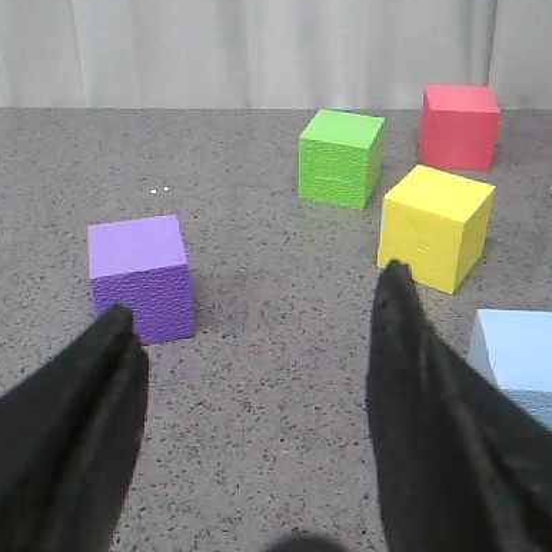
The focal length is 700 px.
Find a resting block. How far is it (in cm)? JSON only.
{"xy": [544, 359], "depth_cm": 36.6}
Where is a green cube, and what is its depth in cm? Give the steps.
Location: (343, 145)
Edges: (333, 203), (347, 113)
Span in pixels = √((347 − 333)² + (203 − 113)²) = 91 px
Physical span ≈ 8.1 cm
Distance = focal length × physical span / span in pixels = 700 × 8.1 / 91 = 62.3 cm
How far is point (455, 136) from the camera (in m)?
0.641
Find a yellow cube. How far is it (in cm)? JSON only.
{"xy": [435, 210], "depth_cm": 48.3}
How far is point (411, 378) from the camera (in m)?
0.100
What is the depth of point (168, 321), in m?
0.454
